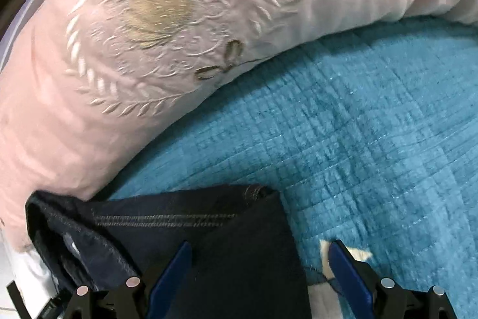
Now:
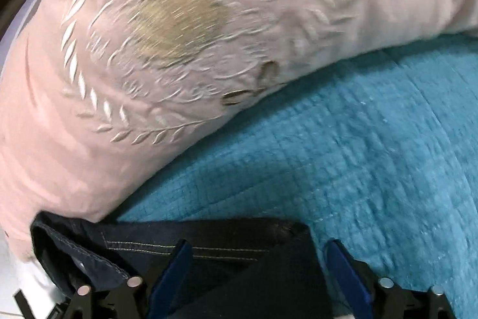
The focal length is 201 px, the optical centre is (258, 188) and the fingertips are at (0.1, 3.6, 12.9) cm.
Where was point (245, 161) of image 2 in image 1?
[222, 135]
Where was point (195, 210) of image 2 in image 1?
[177, 183]
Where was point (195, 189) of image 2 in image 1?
[178, 163]
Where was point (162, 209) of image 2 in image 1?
[148, 184]
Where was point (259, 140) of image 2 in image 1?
[235, 116]
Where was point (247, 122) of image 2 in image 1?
[225, 101]
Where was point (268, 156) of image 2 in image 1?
[243, 130]
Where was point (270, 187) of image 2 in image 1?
[244, 157]
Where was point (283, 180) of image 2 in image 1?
[255, 150]
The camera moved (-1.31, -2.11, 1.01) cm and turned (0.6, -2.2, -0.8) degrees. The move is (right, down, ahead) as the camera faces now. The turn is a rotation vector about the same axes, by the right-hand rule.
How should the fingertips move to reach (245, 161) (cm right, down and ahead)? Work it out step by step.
Same point in image 1: (222, 135)
Lens distortion: small
Corrected for the turn = (222, 135) rotated by (-0.6, 2.2, 0.8) degrees = (231, 137)
Parallax in y = 137 - 161 = -24 px
Pixels from centre = 137 - 188 = -51 px
Depth = (focal length · move down - pixels from centre · move ahead) / parallax = (201 · (-2.11) - (-51) · 1.01) / (-24) = (-424.11 - (-51.51)) / (-24) = -372.6 / (-24) = 15.5 cm
Right of the camera = (x - centre x) · depth / focal length = (245 - 258) · 15.5 / 201 = -1.0 cm
Down from the camera = (y - centre y) · depth / focal length = (161 - 188) · 15.5 / 201 = -2.1 cm
Offset = (right, down, depth) - fingertips = (-1.0, -2.1, 15.5) - (0.1, 3.6, 12.9) = (-1.1, -5.7, 2.6) cm
Would closing now pinch that exact spot? no
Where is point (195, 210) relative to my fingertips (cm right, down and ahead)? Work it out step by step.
Same point in image 1: (177, 183)
Lens distortion: small
Corrected for the turn = (177, 183) rotated by (-0.6, 2.2, 0.8) degrees = (186, 184)
Parallax in y = 184 - 210 = -26 px
Pixels from centre = 184 - 188 = -4 px
Depth = (focal length · move down - pixels from centre · move ahead) / parallax = (201 · (-2.11) - (-4) · 1.01) / (-26) = (-424.11 - (-4.04)) / (-26) = -420.07 / (-26) = 16.2 cm
Right of the camera ≈ -5.3 cm
Down from the camera ≈ 1.9 cm
Offset = (right, down, depth) - fingertips = (-5.3, 1.9, 16.2) - (0.1, 3.6, 12.9) = (-5.4, -1.7, 3.3) cm
Would closing now pinch that exact spot? no
